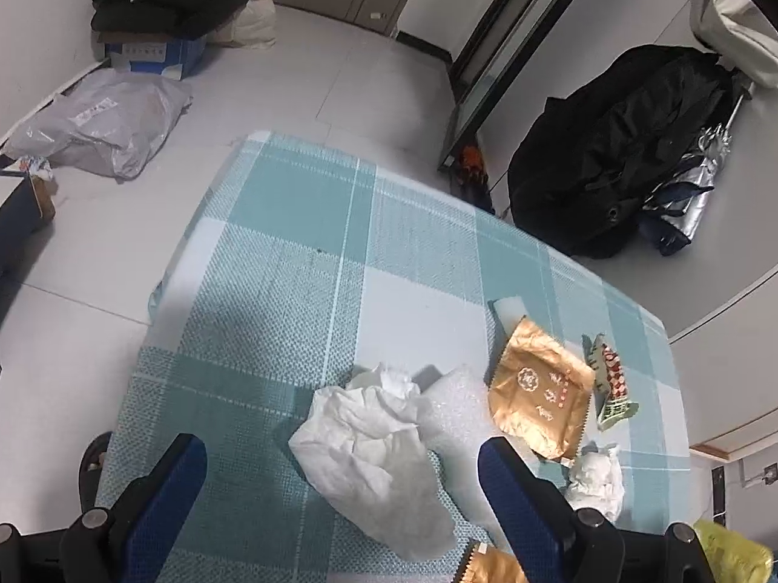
> Relative to the blue box near (166, 57), where is the yellow wrapper near (540, 390) along the camera's left/right, up/down and forward/back axes? (in m) Use signs: + is right and up and forward.
(0.617, -0.880, -0.609)
> For the tissue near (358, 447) to end up at the yellow wrapper near (540, 390), does it shift right or left?
right
> Direction check: does moving the blue box near (166, 57) to the candy wrapper near (604, 360) mean going left or right in the image?
right
> If the robot picked up the tissue and set it down at the candy wrapper near (604, 360), would the object move farther from the camera or closer to the camera?
farther
> Is the tissue narrow enough to be grasped by fingers that can open only to 0.02 metres?
nope
> For the tissue to reach the blue box near (166, 57), which vertical direction in the image does it need to move?
up
